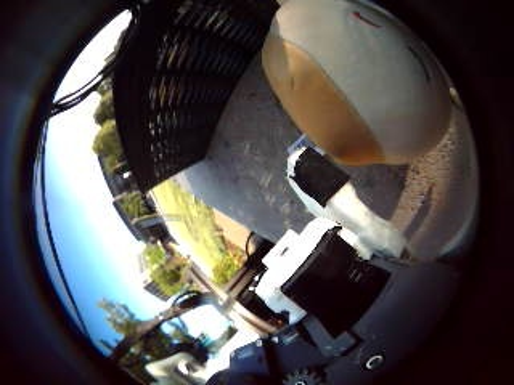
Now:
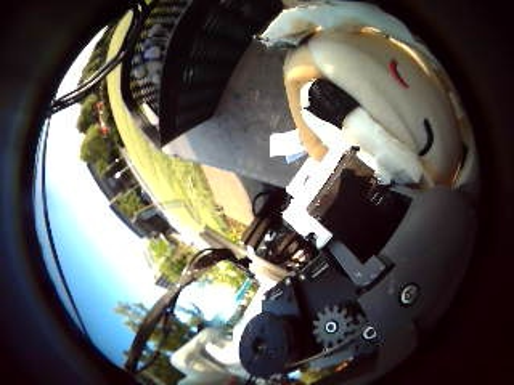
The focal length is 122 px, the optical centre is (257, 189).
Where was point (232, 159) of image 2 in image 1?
[223, 204]
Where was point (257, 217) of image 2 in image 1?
[245, 265]
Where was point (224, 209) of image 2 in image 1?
[223, 230]
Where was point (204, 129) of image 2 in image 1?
[198, 169]
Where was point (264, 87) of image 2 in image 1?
[254, 141]
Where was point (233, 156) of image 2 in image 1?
[224, 202]
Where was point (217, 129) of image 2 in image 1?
[208, 172]
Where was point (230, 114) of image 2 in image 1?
[220, 161]
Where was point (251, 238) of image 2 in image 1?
[236, 285]
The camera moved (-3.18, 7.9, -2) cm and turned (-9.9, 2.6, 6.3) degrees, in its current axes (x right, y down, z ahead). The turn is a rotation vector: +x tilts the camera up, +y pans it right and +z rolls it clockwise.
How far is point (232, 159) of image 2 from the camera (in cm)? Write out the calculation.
Same point in image 1: (223, 204)
Lens distortion: small
With the camera's turn undone = (223, 204) rotated by (9.9, -2.6, -6.3) degrees = (218, 187)
Parallax in y = 187 - 159 = 28 px
Pixels from centre = 187 - 189 = -2 px
Depth = (focal length * move down - pixels from centre * move ahead) / parallax = (122 * 7.9 - (-2) * (-2)) / 28 = (963.8 - 4) / 28 = 959.8 / 28 = 34.3 cm
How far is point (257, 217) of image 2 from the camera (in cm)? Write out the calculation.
Same point in image 1: (245, 265)
Lens distortion: too large to triangulate
Depth ≈ 36.7 cm
